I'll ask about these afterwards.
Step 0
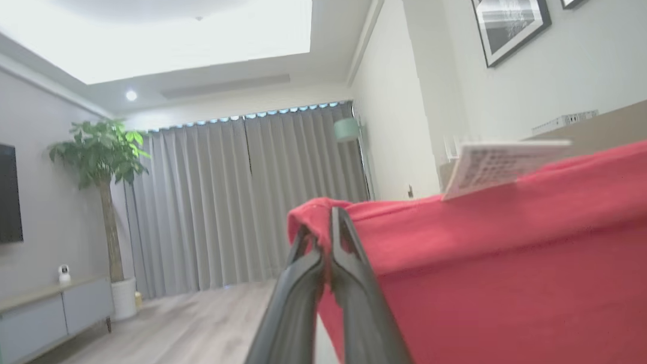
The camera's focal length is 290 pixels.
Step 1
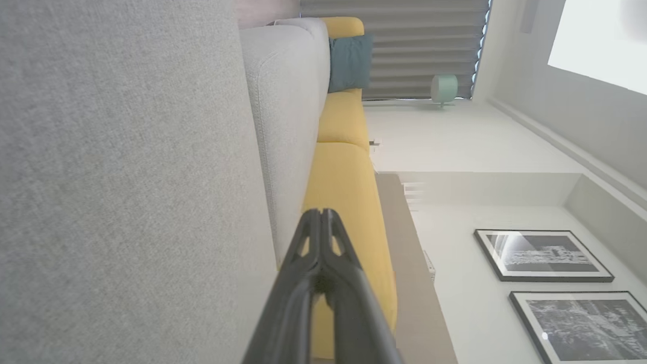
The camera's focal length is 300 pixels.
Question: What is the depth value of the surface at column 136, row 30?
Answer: Maybe 17 centimetres.

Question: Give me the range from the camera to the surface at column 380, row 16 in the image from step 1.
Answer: About 328 centimetres.

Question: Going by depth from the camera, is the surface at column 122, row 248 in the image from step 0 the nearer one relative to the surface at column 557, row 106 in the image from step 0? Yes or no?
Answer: no

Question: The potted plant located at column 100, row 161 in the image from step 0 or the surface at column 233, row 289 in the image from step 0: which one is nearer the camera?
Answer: The closer one is the potted plant located at column 100, row 161 in the image from step 0.

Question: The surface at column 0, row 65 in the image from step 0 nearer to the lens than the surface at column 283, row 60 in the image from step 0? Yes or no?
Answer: yes

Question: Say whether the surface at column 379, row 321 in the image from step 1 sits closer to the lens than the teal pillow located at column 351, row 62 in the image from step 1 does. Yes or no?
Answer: yes

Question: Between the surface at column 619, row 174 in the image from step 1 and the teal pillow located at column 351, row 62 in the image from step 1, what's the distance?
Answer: Estimated: 212 centimetres.

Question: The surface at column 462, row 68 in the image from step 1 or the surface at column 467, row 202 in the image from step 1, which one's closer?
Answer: The surface at column 467, row 202 in the image from step 1 is the nearer one.

